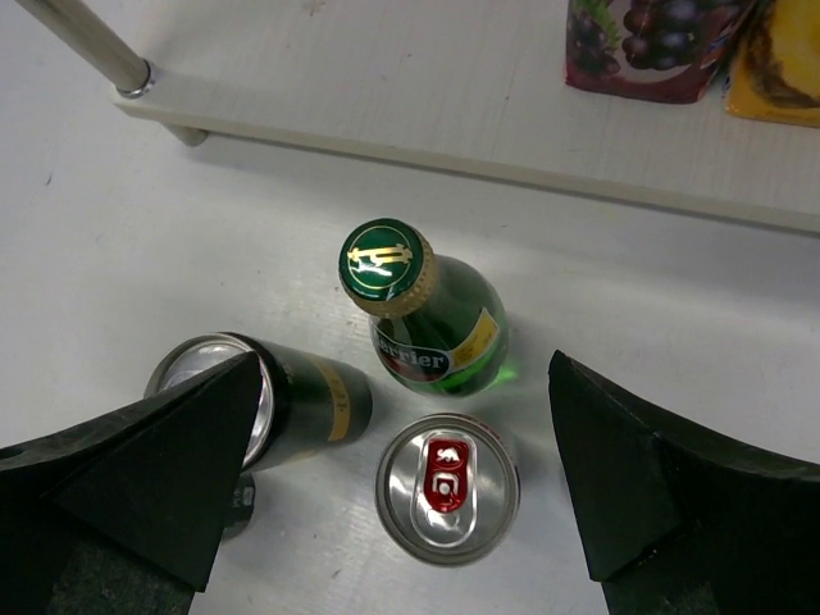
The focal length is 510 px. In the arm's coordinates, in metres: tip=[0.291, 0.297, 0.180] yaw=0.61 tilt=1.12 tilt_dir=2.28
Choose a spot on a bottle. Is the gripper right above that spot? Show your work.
Bottle: at (440, 336)
Going straight down, the gripper lands at: (447, 387)
Error right in the picture ≈ 0.004 m
Error up in the picture ≈ 0.015 m
Picture right, in the arm's axes = (cos(yaw), sin(yaw)) = (cos(0.61), sin(0.61)) = (0.820, 0.573)
Picture up, in the arm's axes = (-sin(yaw), cos(yaw)) = (-0.573, 0.820)
Move = error right × picture right + error up × picture up = 0.004 × (0.820, 0.573) + 0.015 × (-0.573, 0.820) = (-0.005, 0.015) m
Goal = tip + move = (0.291, 0.297) + (-0.005, 0.015) = (0.286, 0.312) m
Length of the move = √((-0.005)² + 0.015²) = 0.016 m
Lined up (within 0.02 m)? 0.016 < 0.02, so yes
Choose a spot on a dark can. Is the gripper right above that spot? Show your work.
Dark can: at (314, 400)
Going straight down, the gripper lands at: (447, 387)
Error right in the picture ≈ -0.056 m
Error up in the picture ≈ -0.006 m
Picture right, in the arm's axes = (cos(yaw), sin(yaw)) = (cos(0.61), sin(0.61)) = (0.820, 0.573)
Picture up, in the arm's axes = (-sin(yaw), cos(yaw)) = (-0.573, 0.820)
Move = error right × picture right + error up × picture up = -0.056 × (0.820, 0.573) + (-0.006) × (-0.573, 0.820) = (-0.042, -0.037) m
Goal = tip + move = (0.291, 0.297) + (-0.042, -0.037) = (0.249, 0.260) m
Length of the move = √((-0.042)² + (-0.037)²) = 0.056 m
Lined up (within 0.02 m)? 0.056 ≥ 0.02, so no
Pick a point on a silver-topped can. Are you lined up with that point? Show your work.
Silver-topped can: at (449, 490)
Going straight down, the gripper lands at: (447, 387)
Error right in the picture ≈ 0.007 m
Error up in the picture ≈ -0.039 m
Picture right, in the arm's axes = (cos(yaw), sin(yaw)) = (cos(0.61), sin(0.61)) = (0.820, 0.573)
Picture up, in the arm's axes = (-sin(yaw), cos(yaw)) = (-0.573, 0.820)
Move = error right × picture right + error up × picture up = 0.007 × (0.820, 0.573) + (-0.039) × (-0.573, 0.820) = (0.028, -0.028) m
Goal = tip + move = (0.291, 0.297) + (0.028, -0.028) = (0.319, 0.269) m
Length of the move = √(0.028² + (-0.028)²) = 0.040 m
Lined up (within 0.02 m)? 0.040 ≥ 0.02, so no
